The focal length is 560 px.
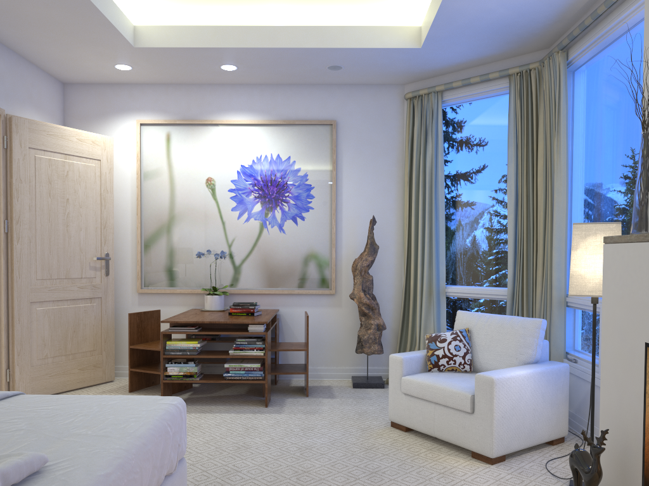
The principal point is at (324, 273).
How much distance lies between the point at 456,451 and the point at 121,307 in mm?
3087

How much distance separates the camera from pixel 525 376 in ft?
9.68

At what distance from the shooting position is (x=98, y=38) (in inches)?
147

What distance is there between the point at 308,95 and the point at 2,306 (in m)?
2.84

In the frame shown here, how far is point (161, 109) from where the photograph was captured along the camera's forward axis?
4.74m

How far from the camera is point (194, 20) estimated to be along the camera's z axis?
3994 millimetres

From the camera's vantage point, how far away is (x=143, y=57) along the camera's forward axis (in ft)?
13.4

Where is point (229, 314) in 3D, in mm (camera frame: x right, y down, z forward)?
(-723, 317, 4251)

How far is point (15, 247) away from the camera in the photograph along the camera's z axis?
392cm

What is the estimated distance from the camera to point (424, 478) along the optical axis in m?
2.67

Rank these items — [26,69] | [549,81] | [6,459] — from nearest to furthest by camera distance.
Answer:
1. [6,459]
2. [549,81]
3. [26,69]

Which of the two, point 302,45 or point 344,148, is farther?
point 344,148

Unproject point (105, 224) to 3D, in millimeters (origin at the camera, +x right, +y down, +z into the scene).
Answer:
(-1776, -396, 4552)

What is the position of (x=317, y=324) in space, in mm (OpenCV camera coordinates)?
(-57, 437, 4785)

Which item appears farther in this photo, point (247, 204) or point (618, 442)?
point (247, 204)

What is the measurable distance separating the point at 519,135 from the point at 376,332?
1.81 meters

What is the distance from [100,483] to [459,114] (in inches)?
154

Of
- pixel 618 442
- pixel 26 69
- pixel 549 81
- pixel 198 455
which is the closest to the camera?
pixel 618 442

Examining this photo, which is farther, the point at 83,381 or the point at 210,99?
the point at 210,99

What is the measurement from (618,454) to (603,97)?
2.18 m

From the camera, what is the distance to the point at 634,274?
1.89 m

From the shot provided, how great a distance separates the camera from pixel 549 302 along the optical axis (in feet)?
12.2

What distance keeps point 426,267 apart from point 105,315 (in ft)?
8.63
